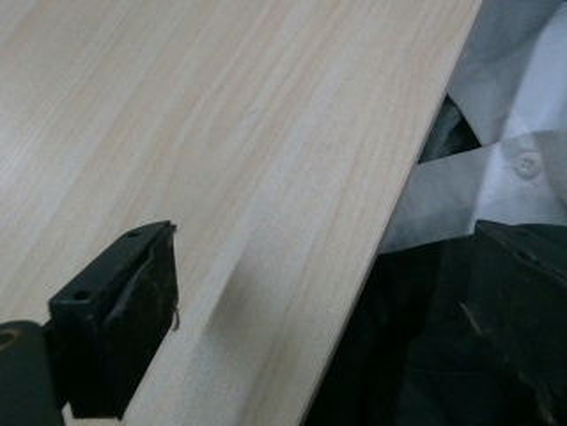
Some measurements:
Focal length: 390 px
How far away does the point at (144, 39) sit from the point where this was shot?
15.7 cm
how far away is the point at (417, 38) from the camera in this shot
13.1 cm
Which is at a greater distance from the camera, the point at (36, 18) or the point at (339, 118)?
the point at (36, 18)
9.4 cm: is the point at (434, 20) farther than that from the camera? (Y/N)
Y
In this photo, does the point at (217, 222) lie less than 29 cm from the point the shot was taken from? (Y/N)
Y
At what distance from the camera does the point at (197, 276) appear?
11.9 cm
